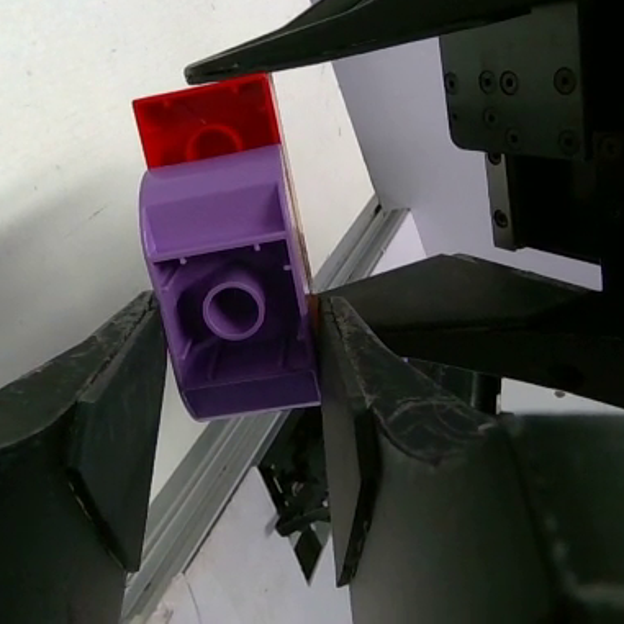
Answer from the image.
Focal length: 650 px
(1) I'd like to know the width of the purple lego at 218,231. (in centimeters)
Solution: 3.1 cm
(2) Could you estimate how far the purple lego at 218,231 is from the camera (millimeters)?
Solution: 136 mm
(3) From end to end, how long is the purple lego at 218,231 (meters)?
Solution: 0.057 m
